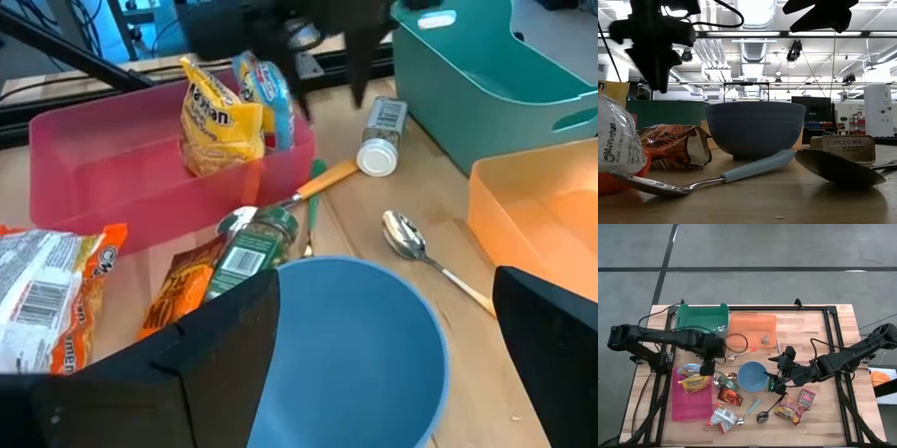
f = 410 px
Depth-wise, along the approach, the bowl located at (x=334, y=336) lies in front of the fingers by 6.4 inches.
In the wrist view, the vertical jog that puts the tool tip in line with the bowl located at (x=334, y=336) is 5.4 inches down.
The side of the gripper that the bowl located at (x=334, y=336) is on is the left.
